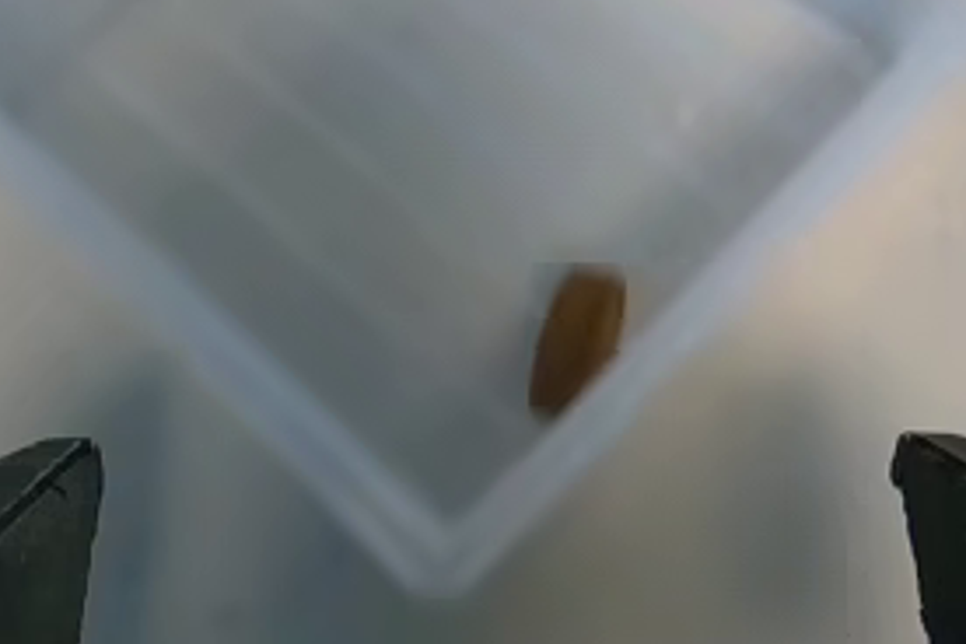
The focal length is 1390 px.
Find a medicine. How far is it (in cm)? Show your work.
Pixel: (575, 337)
Endpoints: (558, 415), (598, 267)
Apparent size = √((598 - 558)² + (415 - 267)²) = 153 px
True size ≈ 1.9 cm
Distance = focal length × true size / apparent size = 1390 × 1.9 / 153 = 17.3 cm
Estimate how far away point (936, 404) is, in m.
0.161
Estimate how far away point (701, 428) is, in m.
0.164
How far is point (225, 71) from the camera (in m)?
0.191
